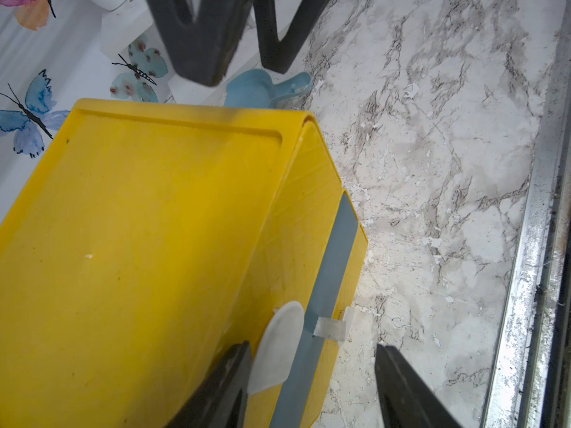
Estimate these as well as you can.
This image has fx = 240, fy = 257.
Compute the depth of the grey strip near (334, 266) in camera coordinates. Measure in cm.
17.6
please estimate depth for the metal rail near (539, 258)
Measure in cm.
21.7
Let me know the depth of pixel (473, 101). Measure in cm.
29.2
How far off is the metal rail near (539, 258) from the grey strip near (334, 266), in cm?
22.4
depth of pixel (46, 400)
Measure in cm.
11.4
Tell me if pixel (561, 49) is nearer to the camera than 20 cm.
nope
